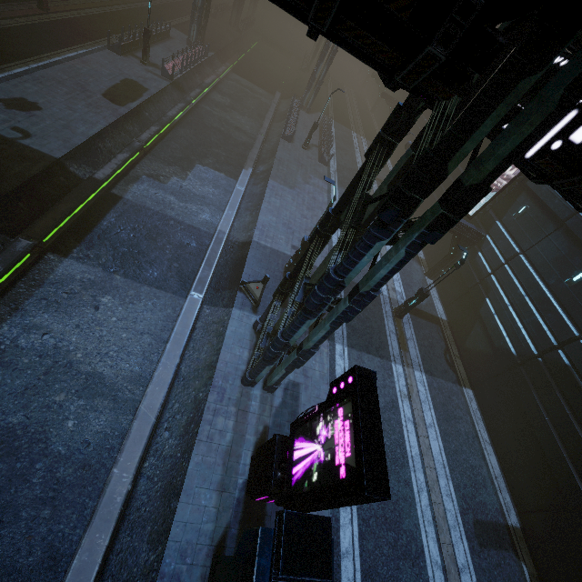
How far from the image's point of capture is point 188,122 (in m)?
23.8

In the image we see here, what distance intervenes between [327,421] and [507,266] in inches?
677

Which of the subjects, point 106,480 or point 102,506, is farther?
point 106,480

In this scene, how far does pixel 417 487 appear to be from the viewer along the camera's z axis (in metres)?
11.8

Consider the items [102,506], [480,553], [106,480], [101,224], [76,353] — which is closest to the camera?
[102,506]

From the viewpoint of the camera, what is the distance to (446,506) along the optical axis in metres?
11.9

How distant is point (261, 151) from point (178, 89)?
8845mm

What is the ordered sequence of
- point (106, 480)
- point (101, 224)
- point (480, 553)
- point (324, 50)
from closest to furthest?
point (106, 480)
point (480, 553)
point (101, 224)
point (324, 50)

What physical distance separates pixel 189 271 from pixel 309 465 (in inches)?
435

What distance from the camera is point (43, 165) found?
13438 millimetres

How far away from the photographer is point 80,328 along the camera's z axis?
36.0 ft

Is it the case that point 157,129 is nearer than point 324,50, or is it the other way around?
point 157,129

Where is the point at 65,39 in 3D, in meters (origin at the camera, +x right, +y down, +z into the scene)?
(-16.36, -18.28, 21.16)

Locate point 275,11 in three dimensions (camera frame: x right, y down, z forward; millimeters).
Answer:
(-3683, -68647, 71438)

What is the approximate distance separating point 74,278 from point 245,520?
11092 millimetres

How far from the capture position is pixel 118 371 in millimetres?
10648

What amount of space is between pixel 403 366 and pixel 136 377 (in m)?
12.9

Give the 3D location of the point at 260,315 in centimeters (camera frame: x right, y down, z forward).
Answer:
(-143, 113, 1365)

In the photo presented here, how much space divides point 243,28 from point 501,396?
187ft

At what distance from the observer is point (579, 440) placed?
11961mm

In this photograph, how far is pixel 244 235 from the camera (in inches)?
695

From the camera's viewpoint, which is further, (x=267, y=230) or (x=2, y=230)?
(x=267, y=230)

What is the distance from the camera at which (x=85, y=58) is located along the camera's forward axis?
68.1ft
